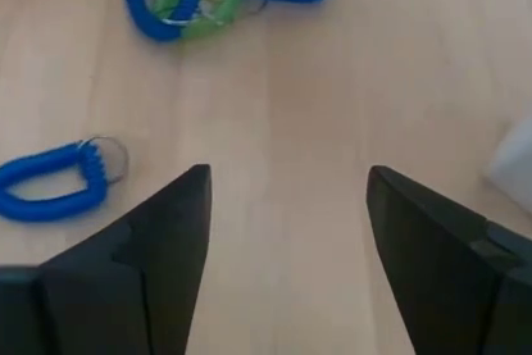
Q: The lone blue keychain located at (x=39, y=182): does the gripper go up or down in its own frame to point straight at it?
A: down
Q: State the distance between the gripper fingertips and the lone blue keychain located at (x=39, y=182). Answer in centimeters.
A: 13.6
